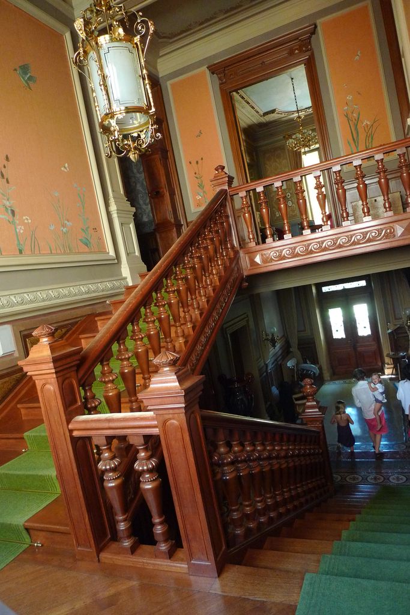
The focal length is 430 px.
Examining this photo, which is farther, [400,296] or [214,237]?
[400,296]

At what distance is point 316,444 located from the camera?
3.97 m

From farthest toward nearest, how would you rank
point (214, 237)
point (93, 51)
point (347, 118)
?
point (347, 118)
point (214, 237)
point (93, 51)

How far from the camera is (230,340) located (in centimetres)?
770

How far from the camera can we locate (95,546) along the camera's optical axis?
1.83 metres

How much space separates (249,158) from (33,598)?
37.0ft

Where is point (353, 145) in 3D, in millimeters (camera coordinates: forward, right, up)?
(5836, 2018, 2210)

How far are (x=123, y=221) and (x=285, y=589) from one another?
4.59 meters

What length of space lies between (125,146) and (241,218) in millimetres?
3300

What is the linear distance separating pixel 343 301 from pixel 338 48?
22.1ft

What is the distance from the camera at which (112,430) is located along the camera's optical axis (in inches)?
67.7

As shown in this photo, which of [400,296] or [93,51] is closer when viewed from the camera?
[93,51]

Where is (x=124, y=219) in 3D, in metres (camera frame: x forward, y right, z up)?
(5.38, -1.01, 1.10)

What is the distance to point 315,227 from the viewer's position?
4539 mm

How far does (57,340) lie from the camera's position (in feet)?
6.25

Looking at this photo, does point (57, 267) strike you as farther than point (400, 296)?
No

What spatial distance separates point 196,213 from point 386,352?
657 cm

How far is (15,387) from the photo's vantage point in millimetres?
3518

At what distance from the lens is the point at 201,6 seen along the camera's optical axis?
19.5 ft

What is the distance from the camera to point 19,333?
11.8 ft

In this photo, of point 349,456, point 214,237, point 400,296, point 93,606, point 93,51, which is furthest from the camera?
point 400,296

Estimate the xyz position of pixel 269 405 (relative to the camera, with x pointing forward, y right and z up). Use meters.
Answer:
(8.49, 1.28, -1.94)

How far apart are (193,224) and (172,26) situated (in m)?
4.54
